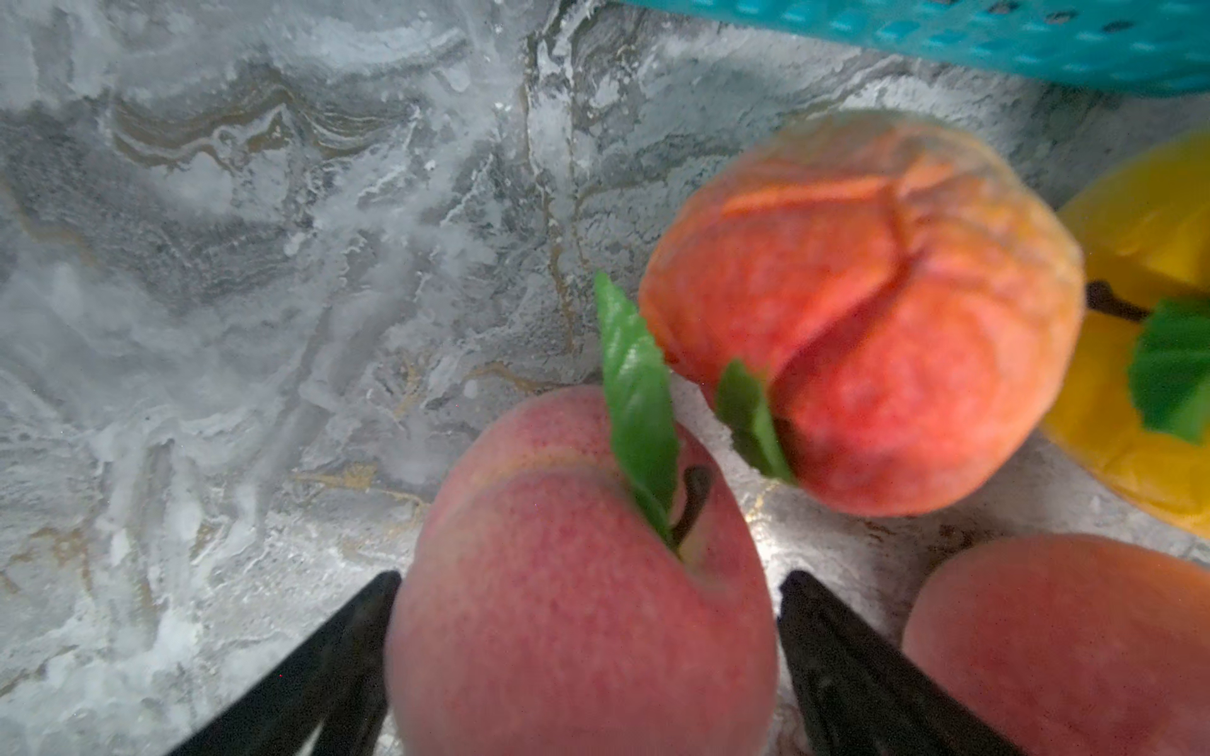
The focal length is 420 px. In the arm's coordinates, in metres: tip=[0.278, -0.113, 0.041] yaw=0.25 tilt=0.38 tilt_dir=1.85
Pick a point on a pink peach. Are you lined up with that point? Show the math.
Pink peach: pixel (563, 654)
Where the gripper would land: (596, 597)
Gap right in the image ≈ -0.005 m
Gap up in the image ≈ 0.014 m (as if seen from straight overhead; perspective puts the point's pixel below the landing spot)
Image right, in the arm's axes = (cos(yaw), sin(yaw)) = (cos(0.25), sin(0.25)) = (0.969, 0.247)
Image up, in the arm's axes = (-sin(yaw), cos(yaw)) = (-0.247, 0.969)
Move = gap right × image right + gap up × image up = -0.005 × (0.969, 0.247) + 0.014 × (-0.247, 0.969) = (-0.008, 0.012) m
Goal = tip + move = (0.278, -0.113) + (-0.008, 0.012) = (0.270, -0.101) m
Length of the move = √((-0.008)² + 0.012²) = 0.014 m
Lined up (within 0.02 m)? 0.014 < 0.02, so yes
